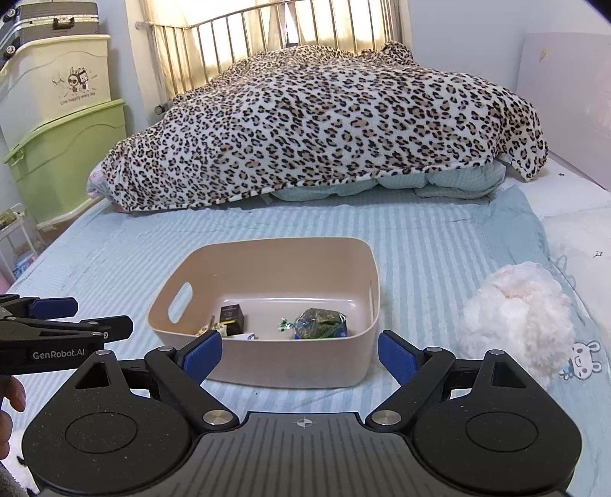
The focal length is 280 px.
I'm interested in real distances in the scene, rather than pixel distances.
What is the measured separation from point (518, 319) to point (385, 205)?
0.519 meters

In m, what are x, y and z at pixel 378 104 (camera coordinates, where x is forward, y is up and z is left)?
(0.593, 0.394, -0.178)

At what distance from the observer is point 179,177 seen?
2.587 ft

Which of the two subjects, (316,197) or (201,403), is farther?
(316,197)

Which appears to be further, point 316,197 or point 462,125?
point 316,197

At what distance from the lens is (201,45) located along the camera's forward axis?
1.511 meters

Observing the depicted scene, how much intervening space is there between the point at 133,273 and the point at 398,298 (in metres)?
0.595

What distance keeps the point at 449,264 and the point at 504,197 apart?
0.323 meters

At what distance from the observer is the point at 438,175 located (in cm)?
67.1

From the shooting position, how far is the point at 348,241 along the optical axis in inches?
16.89

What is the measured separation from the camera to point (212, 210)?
814 millimetres

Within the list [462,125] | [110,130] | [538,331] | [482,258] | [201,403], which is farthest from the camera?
[110,130]

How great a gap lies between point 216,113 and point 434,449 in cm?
89.2

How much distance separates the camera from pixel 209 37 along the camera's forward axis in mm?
1469

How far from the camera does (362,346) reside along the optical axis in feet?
0.945

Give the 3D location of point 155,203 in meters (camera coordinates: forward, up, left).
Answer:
(0.853, 0.216, 0.503)

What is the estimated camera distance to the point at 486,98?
1.661 ft

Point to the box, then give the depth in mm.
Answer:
(233,315), 442 mm

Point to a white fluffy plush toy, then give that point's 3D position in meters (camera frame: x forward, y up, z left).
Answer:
(516, 321), at (0.266, -0.063, -0.250)
